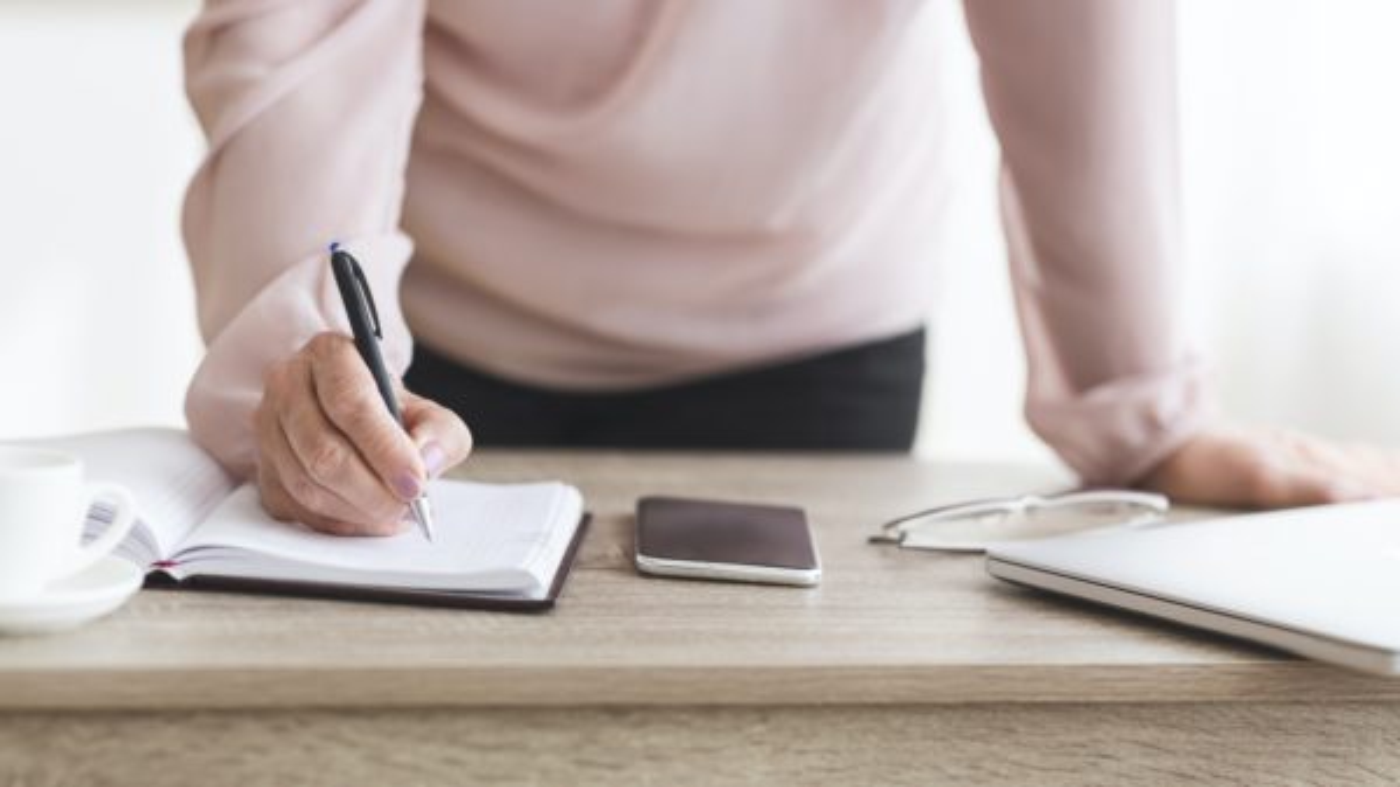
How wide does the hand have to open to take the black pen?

approx. 0.4 in

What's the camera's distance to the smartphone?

approx. 40.8 in

